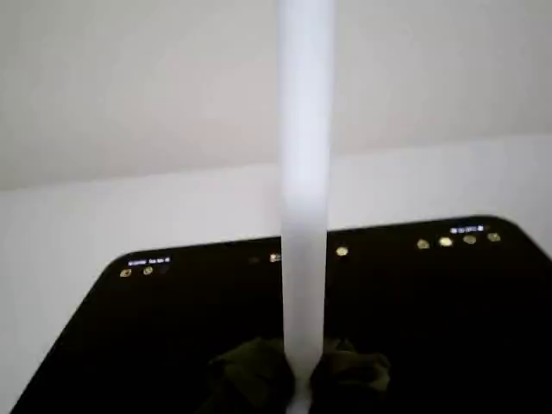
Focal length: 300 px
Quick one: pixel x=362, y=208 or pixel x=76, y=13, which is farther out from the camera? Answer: Pixel x=76, y=13
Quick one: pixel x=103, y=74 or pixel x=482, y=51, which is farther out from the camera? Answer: Pixel x=103, y=74
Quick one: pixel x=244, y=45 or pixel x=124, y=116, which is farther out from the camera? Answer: Pixel x=124, y=116
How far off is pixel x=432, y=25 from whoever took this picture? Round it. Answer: 0.25 meters
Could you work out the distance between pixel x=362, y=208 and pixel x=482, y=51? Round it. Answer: 0.18 meters
